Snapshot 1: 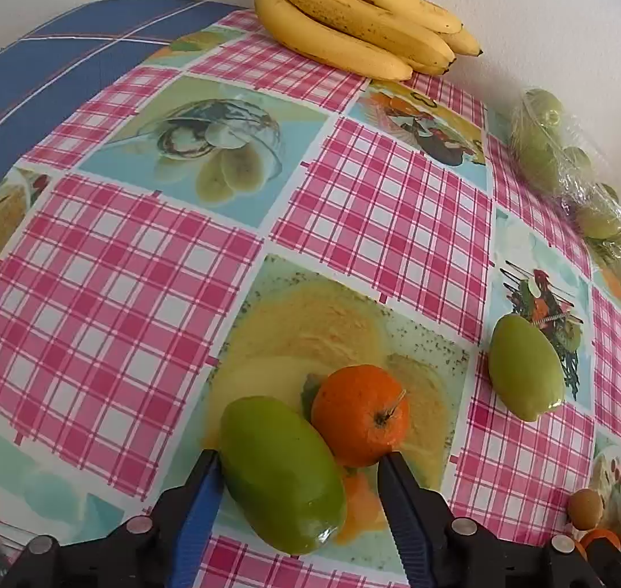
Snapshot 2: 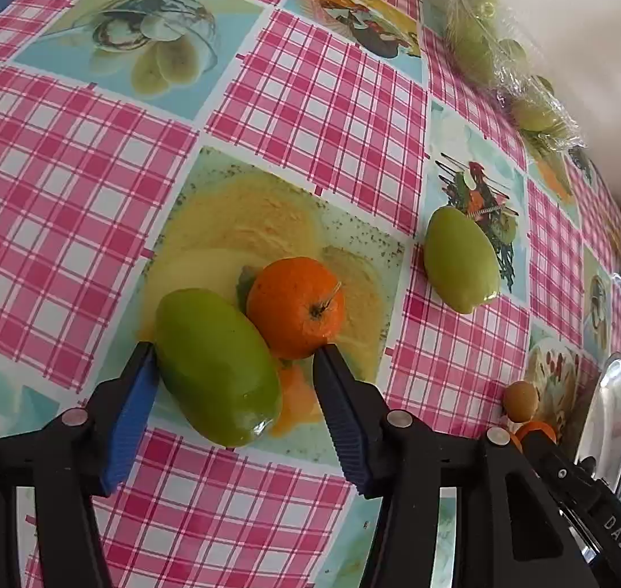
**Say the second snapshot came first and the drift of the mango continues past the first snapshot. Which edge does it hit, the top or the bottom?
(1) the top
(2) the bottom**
2

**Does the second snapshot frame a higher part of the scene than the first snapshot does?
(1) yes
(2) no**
2

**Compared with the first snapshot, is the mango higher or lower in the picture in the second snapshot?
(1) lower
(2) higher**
2

